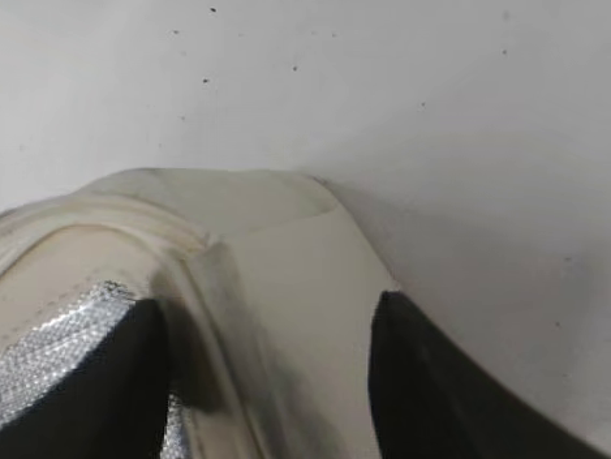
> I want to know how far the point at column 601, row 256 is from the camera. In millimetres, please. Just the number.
213
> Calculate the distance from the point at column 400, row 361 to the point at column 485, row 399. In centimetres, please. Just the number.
1.7
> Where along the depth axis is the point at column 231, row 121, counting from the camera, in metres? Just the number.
0.255
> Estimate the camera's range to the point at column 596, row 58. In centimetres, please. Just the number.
20.7
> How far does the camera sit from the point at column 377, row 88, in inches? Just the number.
9.2
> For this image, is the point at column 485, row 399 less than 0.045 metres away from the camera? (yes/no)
no
